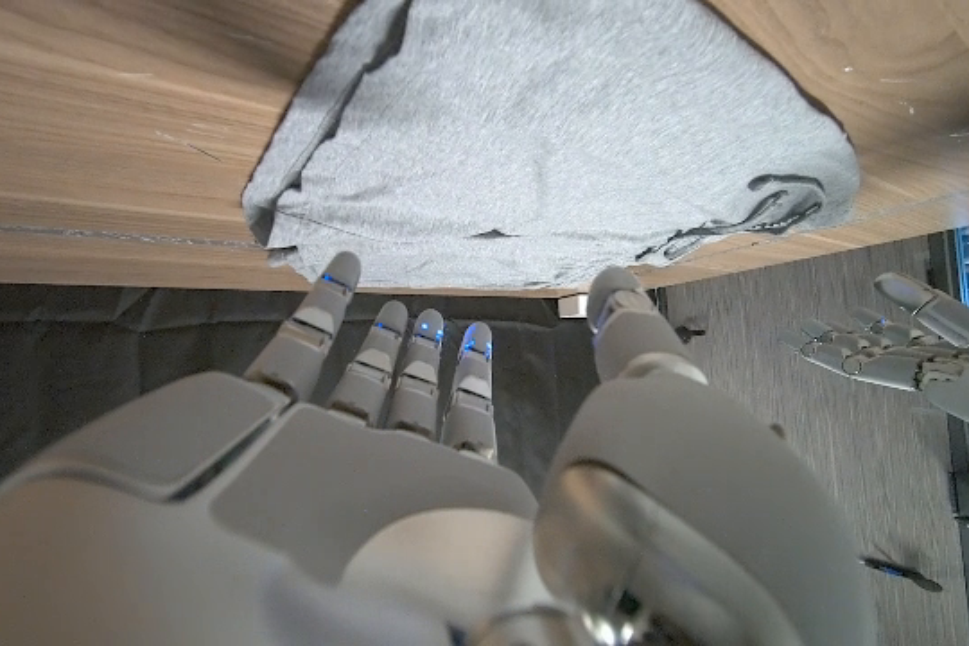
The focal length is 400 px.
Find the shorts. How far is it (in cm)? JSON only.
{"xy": [544, 144], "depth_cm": 24.8}
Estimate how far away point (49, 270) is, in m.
0.48
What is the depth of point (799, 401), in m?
1.69
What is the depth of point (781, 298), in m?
1.76
